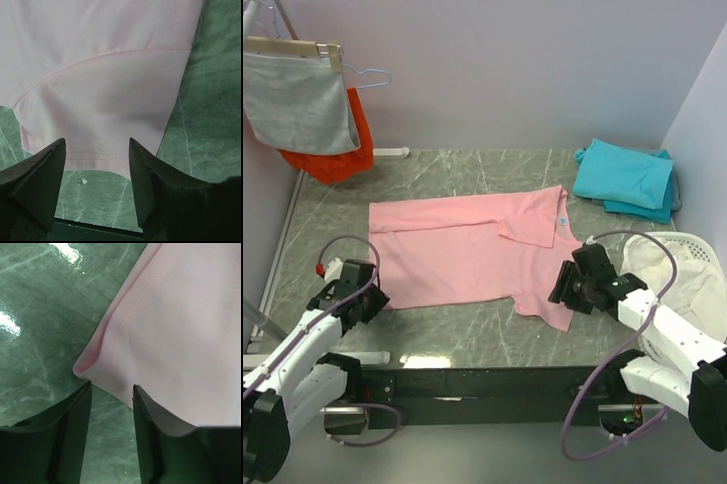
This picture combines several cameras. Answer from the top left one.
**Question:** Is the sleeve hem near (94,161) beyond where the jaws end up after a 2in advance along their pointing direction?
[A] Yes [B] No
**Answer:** [B] No

